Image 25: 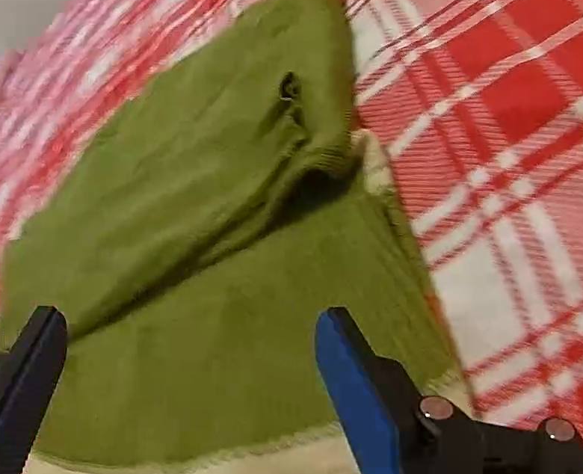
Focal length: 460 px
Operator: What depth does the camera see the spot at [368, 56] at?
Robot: I'd estimate 24 cm.
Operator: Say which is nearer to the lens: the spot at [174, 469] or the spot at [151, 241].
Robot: The nearer one is the spot at [174, 469].
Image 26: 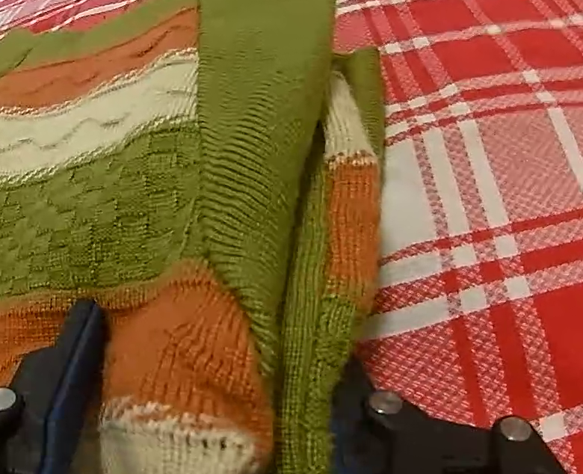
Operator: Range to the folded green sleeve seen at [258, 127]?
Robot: It's 12 cm away.
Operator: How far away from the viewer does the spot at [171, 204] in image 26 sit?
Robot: Looks like 12 cm.
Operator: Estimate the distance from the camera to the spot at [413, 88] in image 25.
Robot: 21 cm.
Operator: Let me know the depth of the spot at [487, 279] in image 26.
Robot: Roughly 12 cm.
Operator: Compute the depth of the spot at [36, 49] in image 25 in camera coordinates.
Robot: I'd say 116 cm.
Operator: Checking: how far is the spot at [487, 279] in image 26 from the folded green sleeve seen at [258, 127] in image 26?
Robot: Approximately 8 cm.
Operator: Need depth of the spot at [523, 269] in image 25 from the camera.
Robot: About 15 cm.
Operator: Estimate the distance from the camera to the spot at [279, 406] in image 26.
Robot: 10 cm from the camera.
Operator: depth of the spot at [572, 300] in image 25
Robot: Roughly 13 cm.
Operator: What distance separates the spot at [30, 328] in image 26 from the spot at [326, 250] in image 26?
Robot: 9 cm or so.
